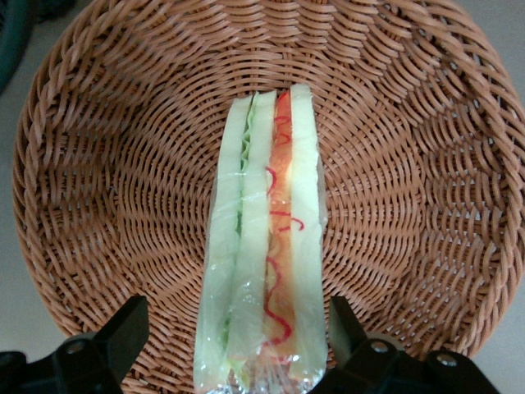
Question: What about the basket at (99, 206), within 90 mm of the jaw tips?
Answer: no

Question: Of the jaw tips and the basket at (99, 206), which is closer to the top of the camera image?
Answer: the basket at (99, 206)

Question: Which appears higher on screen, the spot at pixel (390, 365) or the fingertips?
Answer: the fingertips

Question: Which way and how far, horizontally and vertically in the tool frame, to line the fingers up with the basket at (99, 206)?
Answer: left 103 mm / up 38 mm

